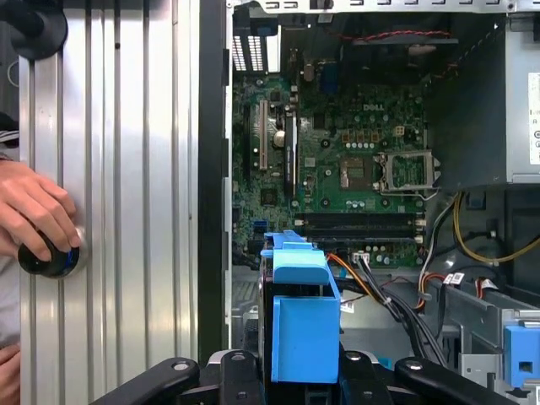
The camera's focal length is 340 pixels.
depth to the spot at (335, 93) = 426 millimeters
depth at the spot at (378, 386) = 95 millimeters
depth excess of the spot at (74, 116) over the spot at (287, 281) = 348 millimeters
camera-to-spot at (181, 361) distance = 109 millimeters
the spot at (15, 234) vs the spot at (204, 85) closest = the spot at (204, 85)
